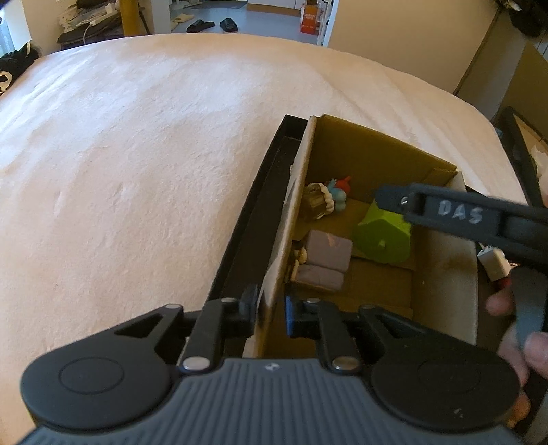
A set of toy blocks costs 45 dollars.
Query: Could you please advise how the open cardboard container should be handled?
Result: Gently, keeping it upright
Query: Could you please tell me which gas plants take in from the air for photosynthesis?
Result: Carbon dioxide
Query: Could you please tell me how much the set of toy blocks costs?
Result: 45 dollars
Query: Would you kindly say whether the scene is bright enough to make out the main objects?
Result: Yes, it's bright enough
Query: Estimate how far from the lens the cardboard box @ (383, 154) is. Give it in centimeters. Leave out the unit.
Result: 19.2
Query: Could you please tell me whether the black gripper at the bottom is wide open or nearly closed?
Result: Nearly closed
